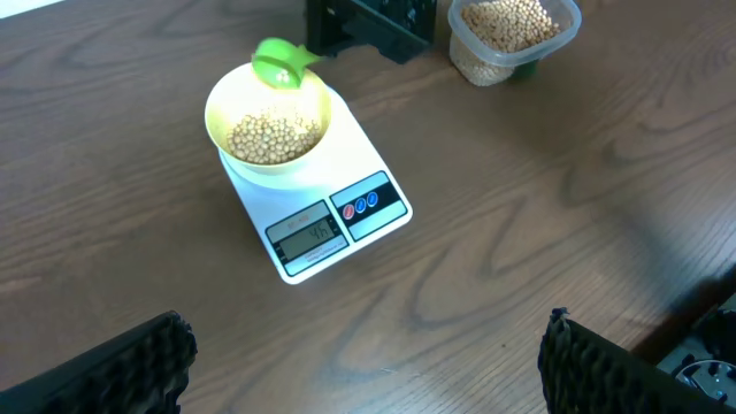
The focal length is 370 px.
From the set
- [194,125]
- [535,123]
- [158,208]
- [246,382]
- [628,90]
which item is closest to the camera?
[246,382]

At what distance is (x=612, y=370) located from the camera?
0.071 meters

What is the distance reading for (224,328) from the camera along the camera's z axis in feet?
1.143

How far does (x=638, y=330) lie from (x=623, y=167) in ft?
0.649

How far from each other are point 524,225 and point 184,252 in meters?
0.363

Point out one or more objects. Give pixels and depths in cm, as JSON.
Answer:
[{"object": "scale", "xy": [334, 230], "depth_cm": 37.7}]

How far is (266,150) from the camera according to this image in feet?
1.195

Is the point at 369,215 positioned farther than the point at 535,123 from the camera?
No

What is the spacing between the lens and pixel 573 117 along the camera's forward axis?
484mm

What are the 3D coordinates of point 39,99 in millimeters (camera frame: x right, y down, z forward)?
(-375, -123, 419)

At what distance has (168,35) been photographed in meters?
0.470

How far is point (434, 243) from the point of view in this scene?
1.314 feet

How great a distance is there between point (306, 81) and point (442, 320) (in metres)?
0.272

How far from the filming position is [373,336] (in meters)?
0.359

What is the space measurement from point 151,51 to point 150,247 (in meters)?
0.256

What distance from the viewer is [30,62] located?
0.435 meters

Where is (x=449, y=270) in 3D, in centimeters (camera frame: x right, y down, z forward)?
(8.1, 6.6, 39.0)

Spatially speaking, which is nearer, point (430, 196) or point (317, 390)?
point (317, 390)
